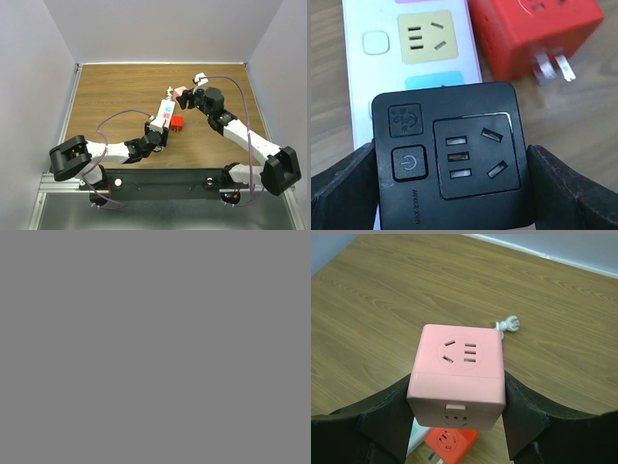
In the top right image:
Q1. Which is at a greater distance from the camera, the spot at pixel (x=529, y=85) or the black socket adapter near (x=448, y=162)?
A1. the spot at pixel (x=529, y=85)

Q2. So how far away from us is the red cube plug near (x=533, y=4) in this picture? Answer in cm.
A2. 18.8 cm

Q3. Depth to the spot at pixel (x=384, y=61), please. Answer in cm.
A3. 19.8 cm

Q4. Let me know the depth of the spot at pixel (x=431, y=121). Answer in cm.
A4. 13.2 cm

Q5. Pick the farther one: the spot at pixel (x=498, y=38) or the spot at pixel (x=520, y=202).
A5. the spot at pixel (x=498, y=38)

